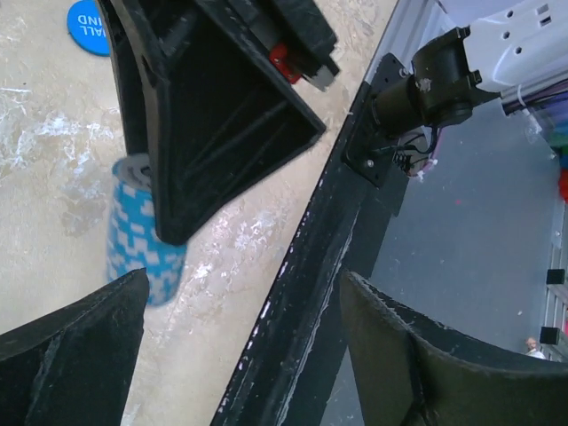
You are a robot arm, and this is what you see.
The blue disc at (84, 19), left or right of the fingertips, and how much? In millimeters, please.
My estimate is 146 mm to the left.
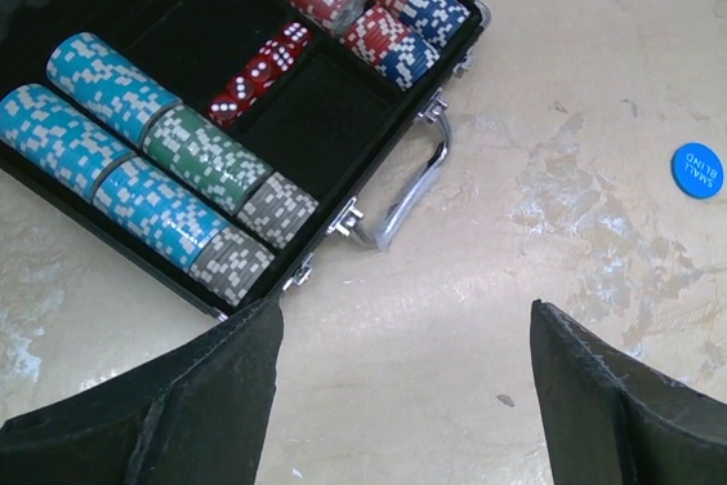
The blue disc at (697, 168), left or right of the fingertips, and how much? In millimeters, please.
My estimate is 237 mm to the right.
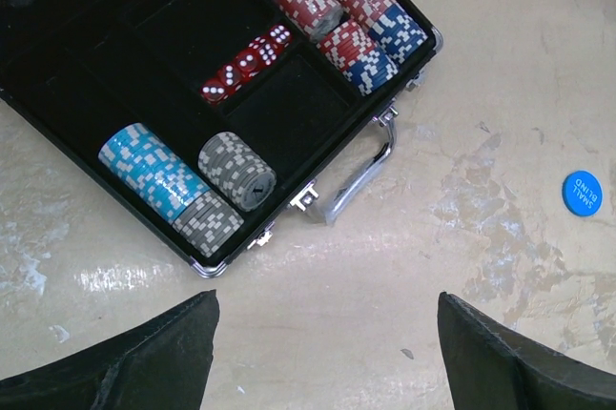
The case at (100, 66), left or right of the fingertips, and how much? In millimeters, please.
My estimate is 180 mm to the left.
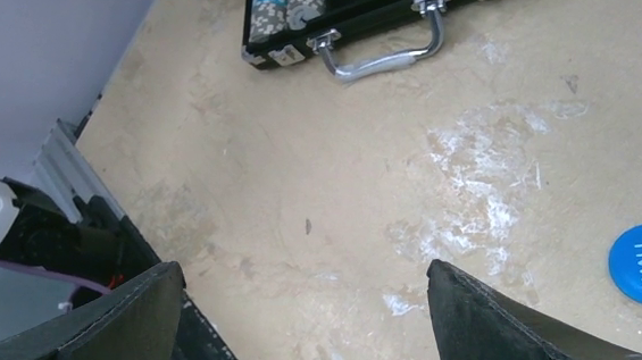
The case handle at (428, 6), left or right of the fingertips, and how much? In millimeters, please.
My estimate is 101 mm to the right.
